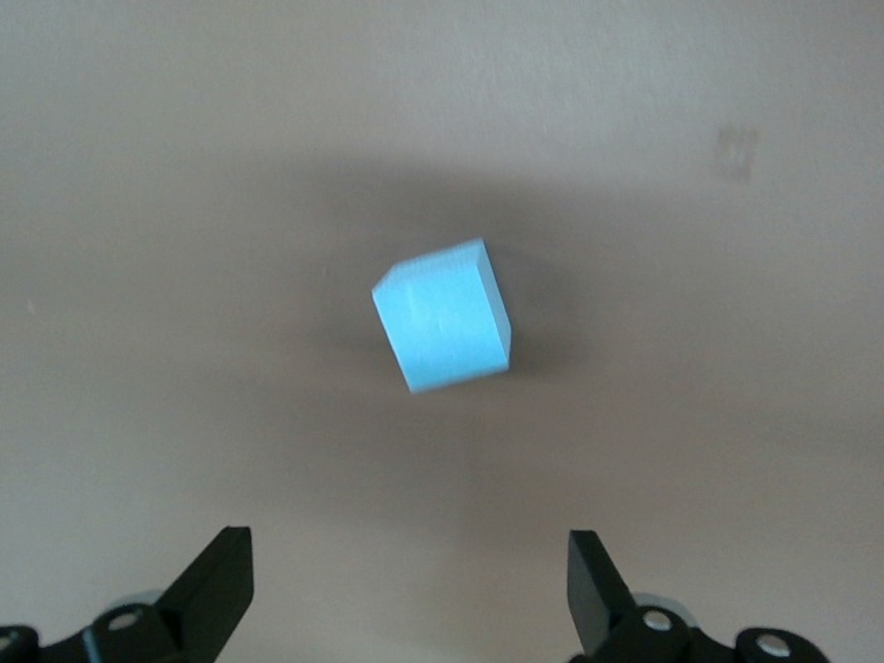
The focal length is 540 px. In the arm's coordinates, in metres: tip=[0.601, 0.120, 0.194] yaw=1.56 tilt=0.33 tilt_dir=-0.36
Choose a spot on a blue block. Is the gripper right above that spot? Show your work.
Blue block: at (442, 333)
Spot straight below the gripper: (456, 351)
Gap right in the picture ≈ -0.007 m
Gap up in the picture ≈ 0.011 m
Picture right, in the arm's axes = (cos(yaw), sin(yaw)) = (cos(1.56), sin(1.56)) = (0.011, 1.000)
Picture up, in the arm's axes = (-sin(yaw), cos(yaw)) = (-1.000, 0.011)
Move = gap right · picture right + gap up · picture up = -0.007 · (0.011, 1.000) + 0.011 · (-1.000, 0.011) = (-0.011, -0.007) m
New position = tip + move = (0.601, 0.120) + (-0.011, -0.007) = (0.590, 0.113) m
Distance to move = √((-0.011)² + (-0.007)²) = 0.013 m
Lined up (within 0.02 m)? 0.013 < 0.02, so yes
